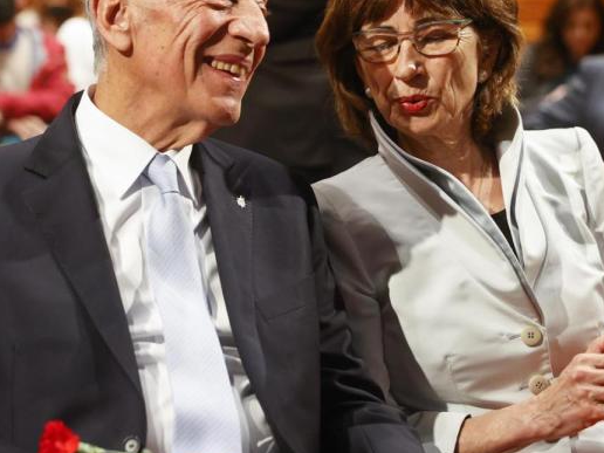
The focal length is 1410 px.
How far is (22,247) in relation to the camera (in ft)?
6.19

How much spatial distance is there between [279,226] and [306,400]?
26 centimetres

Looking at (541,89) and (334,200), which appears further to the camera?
(541,89)

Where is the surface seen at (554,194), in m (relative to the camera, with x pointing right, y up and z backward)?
(0.40, 0.05, -2.29)

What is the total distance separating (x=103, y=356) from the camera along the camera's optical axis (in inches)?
72.6

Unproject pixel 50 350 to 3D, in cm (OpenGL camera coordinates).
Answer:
(-33, -16, -183)

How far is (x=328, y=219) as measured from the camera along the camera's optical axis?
2.18 m

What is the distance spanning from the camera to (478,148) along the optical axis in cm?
234

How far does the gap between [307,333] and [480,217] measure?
383 mm

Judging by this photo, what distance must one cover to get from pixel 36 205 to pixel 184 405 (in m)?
0.34

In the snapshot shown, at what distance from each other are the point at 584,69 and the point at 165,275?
12.3ft

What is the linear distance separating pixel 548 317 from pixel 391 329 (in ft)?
0.80

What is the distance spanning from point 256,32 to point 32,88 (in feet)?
13.9

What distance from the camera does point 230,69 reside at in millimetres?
2015

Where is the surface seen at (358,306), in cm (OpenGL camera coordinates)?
(8, -12, -213)

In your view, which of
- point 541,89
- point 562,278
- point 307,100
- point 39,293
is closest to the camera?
point 39,293

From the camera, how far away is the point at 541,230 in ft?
7.29

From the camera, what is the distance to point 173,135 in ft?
6.63

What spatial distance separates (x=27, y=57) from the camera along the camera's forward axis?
6120mm

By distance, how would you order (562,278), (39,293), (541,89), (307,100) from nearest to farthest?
(39,293), (562,278), (307,100), (541,89)

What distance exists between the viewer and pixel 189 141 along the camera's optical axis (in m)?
2.01

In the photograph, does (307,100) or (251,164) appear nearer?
(251,164)
